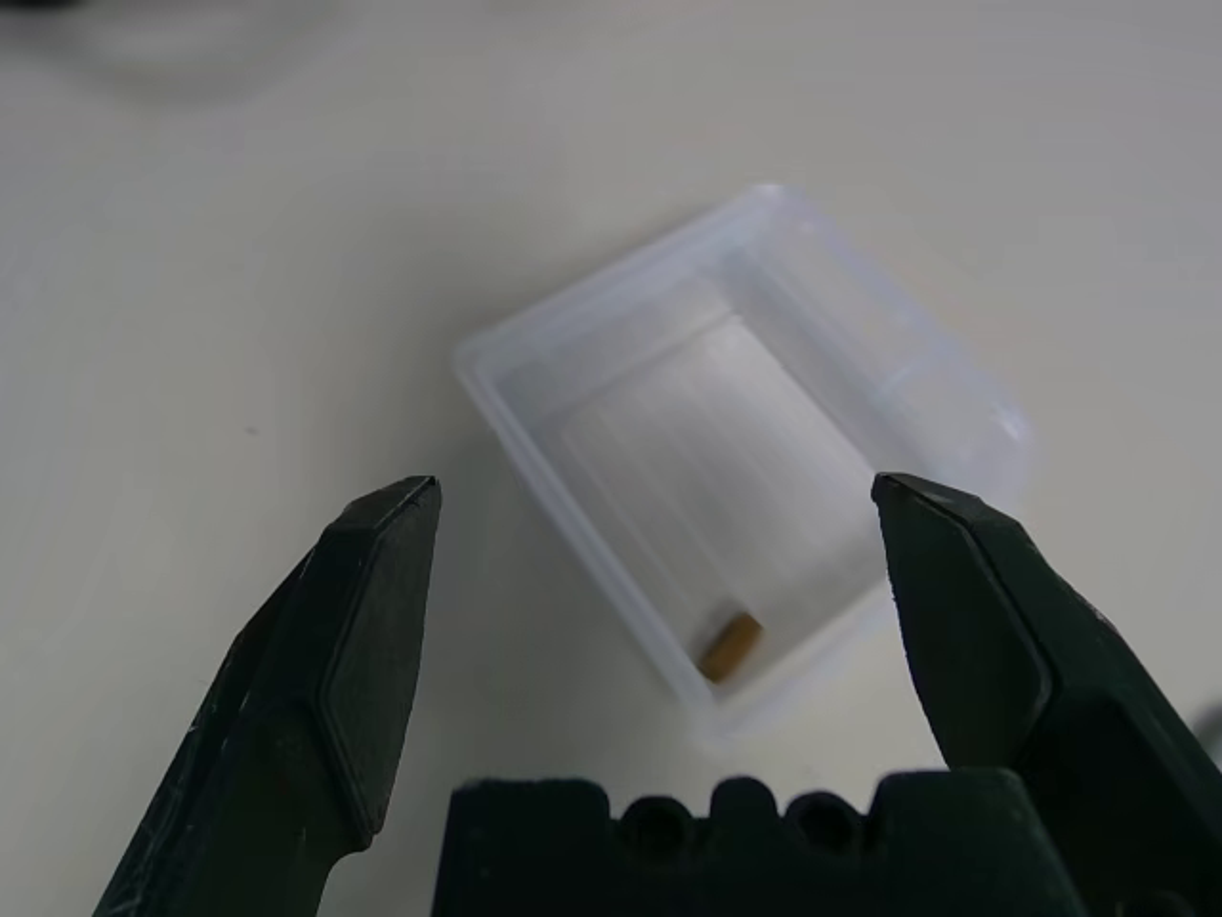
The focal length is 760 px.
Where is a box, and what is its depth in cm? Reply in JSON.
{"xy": [764, 411], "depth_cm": 22.4}
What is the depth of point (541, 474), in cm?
21.1
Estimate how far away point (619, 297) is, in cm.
24.0
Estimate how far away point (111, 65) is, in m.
0.287
